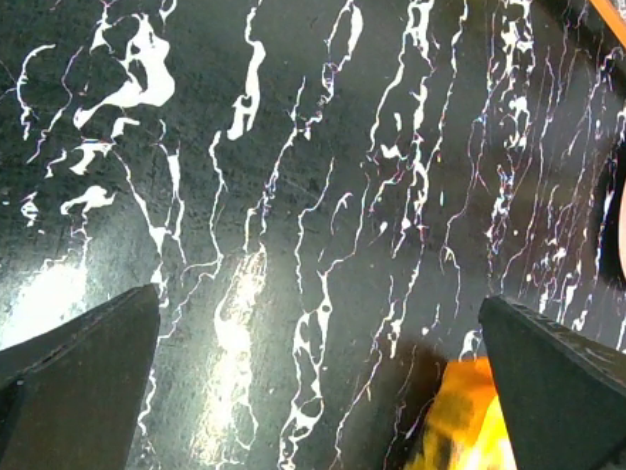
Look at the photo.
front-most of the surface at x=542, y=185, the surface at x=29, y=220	surface at x=29, y=220
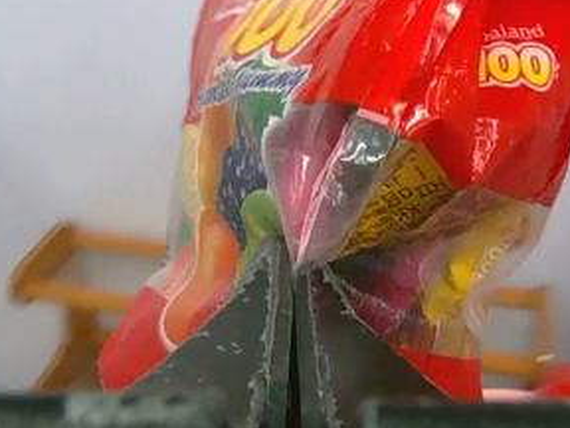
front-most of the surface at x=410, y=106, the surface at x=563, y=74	surface at x=410, y=106
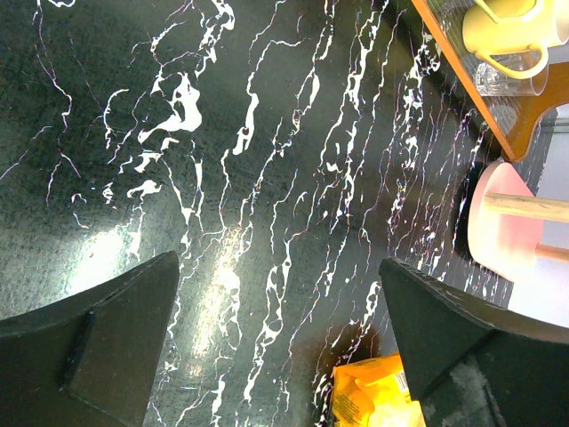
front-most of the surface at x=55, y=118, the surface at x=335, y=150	surface at x=55, y=118
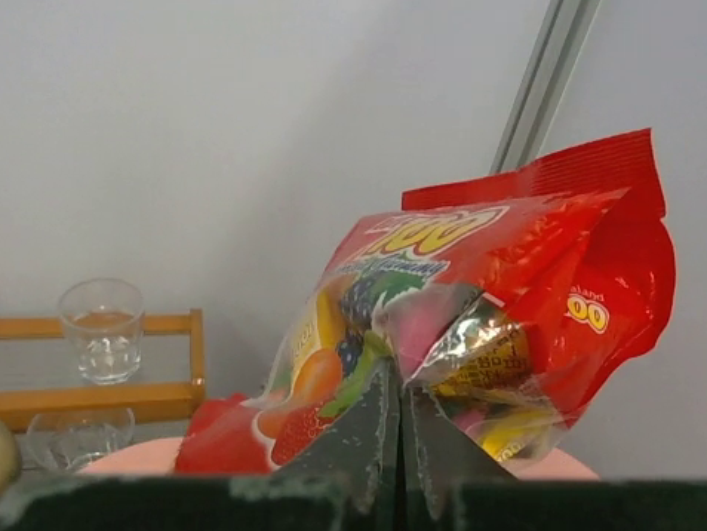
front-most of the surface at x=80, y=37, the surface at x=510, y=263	surface at x=510, y=263
